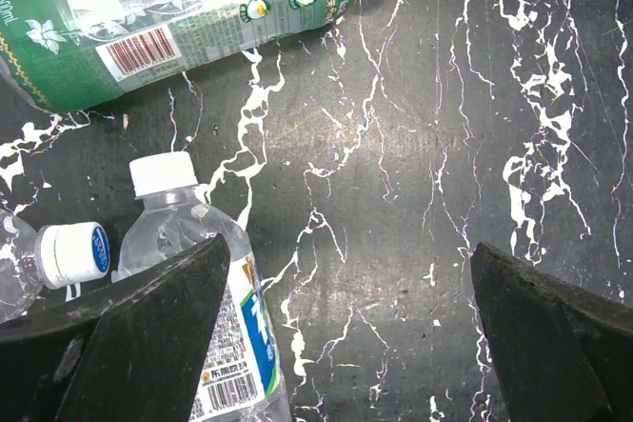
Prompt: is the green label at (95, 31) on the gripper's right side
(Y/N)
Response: N

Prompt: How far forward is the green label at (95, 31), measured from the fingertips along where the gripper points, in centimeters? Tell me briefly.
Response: Roughly 9.2 centimeters.

